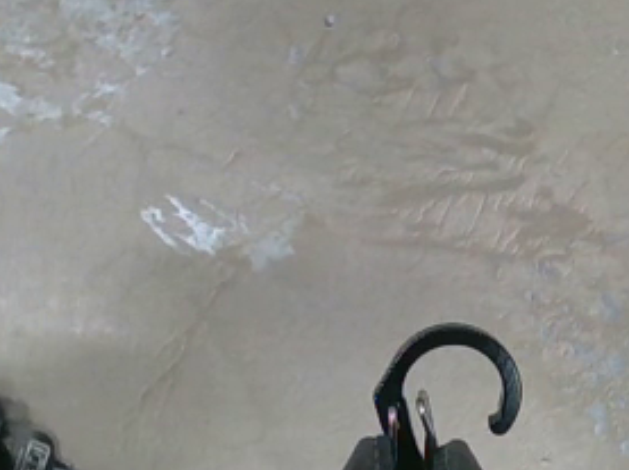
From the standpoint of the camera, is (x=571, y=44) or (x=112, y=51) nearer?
(x=571, y=44)

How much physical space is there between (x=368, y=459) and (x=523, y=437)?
0.13m

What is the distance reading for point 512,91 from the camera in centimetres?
25.6

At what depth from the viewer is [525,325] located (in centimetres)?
24.9

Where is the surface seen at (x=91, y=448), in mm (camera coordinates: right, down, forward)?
(-66, 64, 268)

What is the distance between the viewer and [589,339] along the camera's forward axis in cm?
24.6

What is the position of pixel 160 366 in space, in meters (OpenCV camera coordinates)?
(-0.045, 0.039, 0.266)

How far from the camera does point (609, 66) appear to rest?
0.25 meters

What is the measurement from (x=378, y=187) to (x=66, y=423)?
11.6 cm

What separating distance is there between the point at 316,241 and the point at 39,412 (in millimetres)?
97

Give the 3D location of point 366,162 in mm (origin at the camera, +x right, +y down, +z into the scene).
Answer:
(15, -20, 262)

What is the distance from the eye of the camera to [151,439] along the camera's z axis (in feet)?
0.87

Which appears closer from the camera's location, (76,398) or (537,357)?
(537,357)

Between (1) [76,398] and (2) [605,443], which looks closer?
(2) [605,443]

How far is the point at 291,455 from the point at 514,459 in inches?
2.55

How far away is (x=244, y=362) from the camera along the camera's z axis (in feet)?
0.86

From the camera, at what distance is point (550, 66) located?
25.5 centimetres

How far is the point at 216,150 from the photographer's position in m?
0.27

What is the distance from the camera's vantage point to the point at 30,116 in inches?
11.03

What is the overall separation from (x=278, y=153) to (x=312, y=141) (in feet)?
0.03

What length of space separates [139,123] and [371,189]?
2.78 inches
